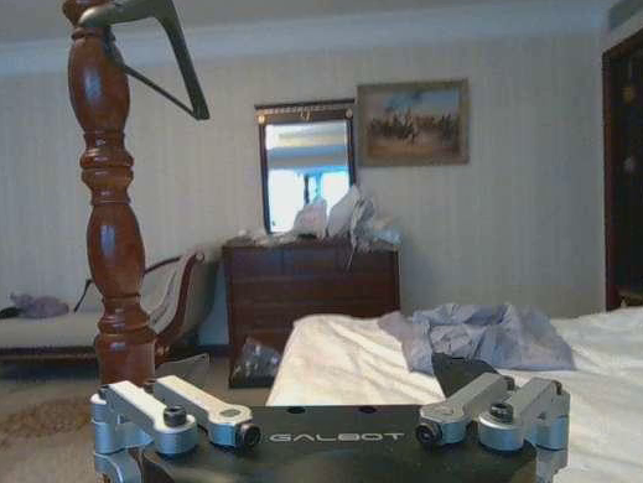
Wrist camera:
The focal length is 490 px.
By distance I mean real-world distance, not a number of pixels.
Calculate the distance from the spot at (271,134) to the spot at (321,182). My estimate is 0.52 metres.
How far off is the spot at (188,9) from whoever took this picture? It's about 3.33 metres away.
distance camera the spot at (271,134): It's about 3.68 metres away.
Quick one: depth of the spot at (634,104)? 3.52 metres from the camera.
